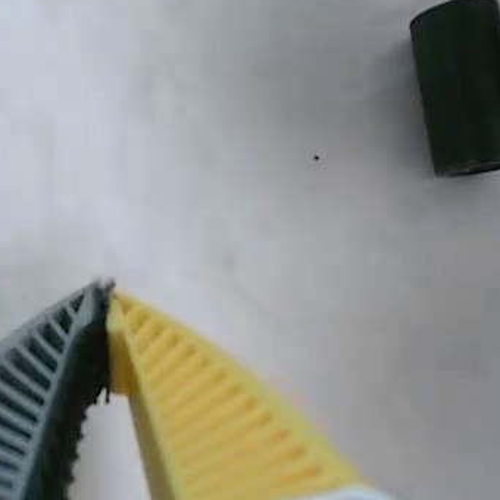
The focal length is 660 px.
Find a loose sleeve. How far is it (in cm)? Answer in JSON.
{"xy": [468, 84], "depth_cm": 14.0}
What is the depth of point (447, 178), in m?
0.151
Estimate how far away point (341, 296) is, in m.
0.147
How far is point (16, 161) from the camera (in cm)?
16.0
